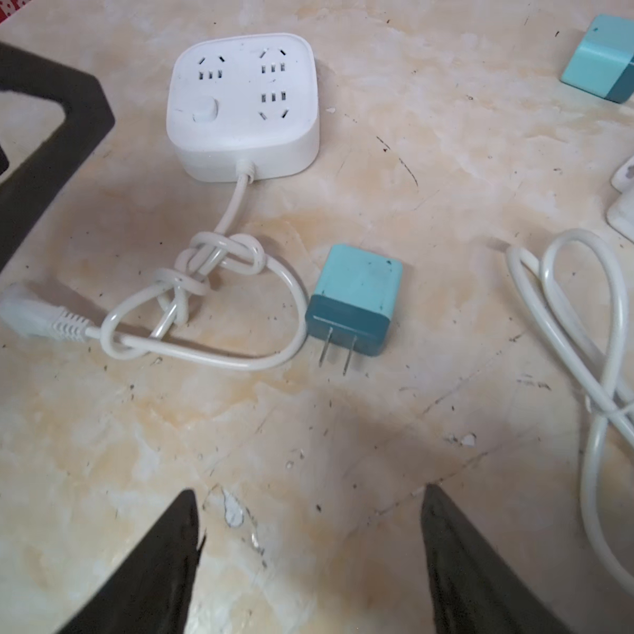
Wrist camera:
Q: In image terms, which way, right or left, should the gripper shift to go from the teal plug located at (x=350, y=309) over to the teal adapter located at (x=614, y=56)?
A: right
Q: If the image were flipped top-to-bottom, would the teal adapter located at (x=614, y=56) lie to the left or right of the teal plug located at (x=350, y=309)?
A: right
